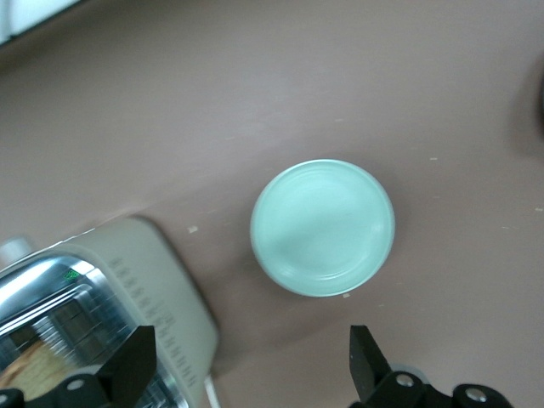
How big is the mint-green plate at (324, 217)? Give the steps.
Actual size ~ 20.3 cm
Opposite edges: (251, 228), (393, 228)
Apparent size = 393 - 251 = 142 px
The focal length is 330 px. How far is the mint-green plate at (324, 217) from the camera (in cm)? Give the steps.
Depth = focal length * actual size / apparent size = 330 * 20.3 / 142 = 47.2 cm
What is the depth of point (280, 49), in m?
0.45
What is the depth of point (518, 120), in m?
0.47
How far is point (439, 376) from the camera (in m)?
0.53
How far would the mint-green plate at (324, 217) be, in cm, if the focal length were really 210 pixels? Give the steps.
Depth = focal length * actual size / apparent size = 210 * 20.3 / 142 = 30.0 cm
